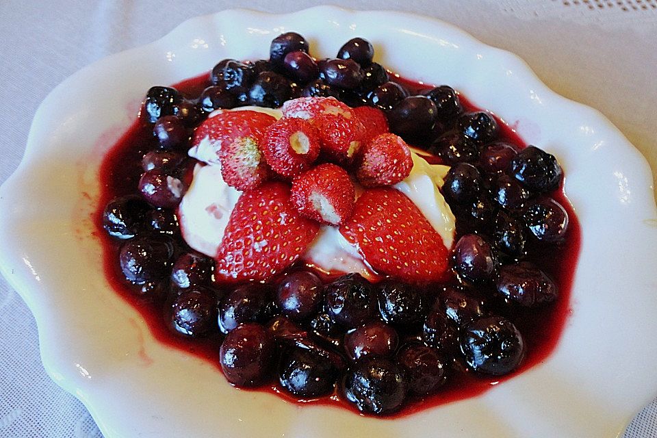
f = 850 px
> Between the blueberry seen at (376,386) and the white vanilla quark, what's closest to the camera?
That would be the blueberry.
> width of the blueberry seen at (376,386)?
Maybe 0.014 metres.
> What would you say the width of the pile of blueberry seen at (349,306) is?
It measures about 0.106 metres.
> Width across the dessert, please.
0.113 metres wide.
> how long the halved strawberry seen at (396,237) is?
0.027 metres.
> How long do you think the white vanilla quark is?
Roughly 0.067 metres.
